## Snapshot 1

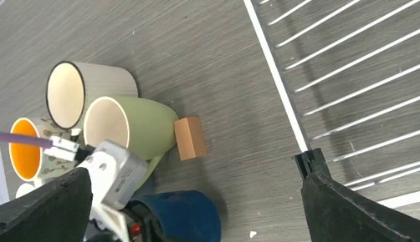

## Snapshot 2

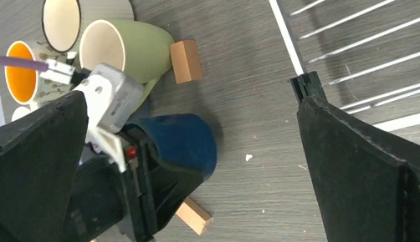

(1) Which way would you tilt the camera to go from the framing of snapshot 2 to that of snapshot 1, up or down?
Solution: up
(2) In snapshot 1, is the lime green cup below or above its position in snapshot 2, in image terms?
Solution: below
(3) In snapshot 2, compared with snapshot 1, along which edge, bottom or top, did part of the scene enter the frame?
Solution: bottom
